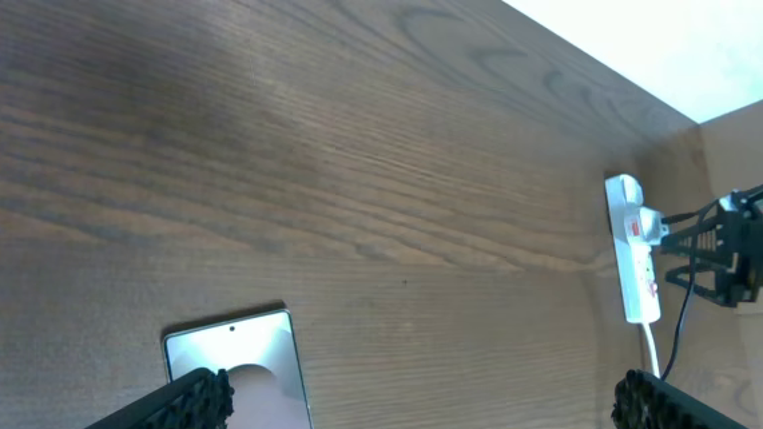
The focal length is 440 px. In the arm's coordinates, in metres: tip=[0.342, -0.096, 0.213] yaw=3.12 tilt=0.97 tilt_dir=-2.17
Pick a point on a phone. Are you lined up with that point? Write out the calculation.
Phone: pixel (243, 345)
Where the gripper would land if lowered vertically: (194, 380)
Offset right in the image ~ 0.024 m
Offset up in the image ~ 0.022 m
Image right, in the arm's axes = (cos(yaw), sin(yaw)) = (cos(3.12), sin(3.12)) = (-1.000, 0.022)
Image up, in the arm's axes = (-sin(yaw), cos(yaw)) = (-0.022, -1.000)
Move = offset right * image right + offset up * image up = 0.024 * (-1.000, 0.022) + 0.022 * (-0.022, -1.000) = (-0.024, -0.021) m
Target = tip + move = (0.342, -0.096) + (-0.024, -0.021) = (0.318, -0.117) m
Length of the move = sqrt((-0.024)**2 + (-0.021)**2) = 0.032 m
Lined up (within 0.02 m)? 0.032 >= 0.02, so no
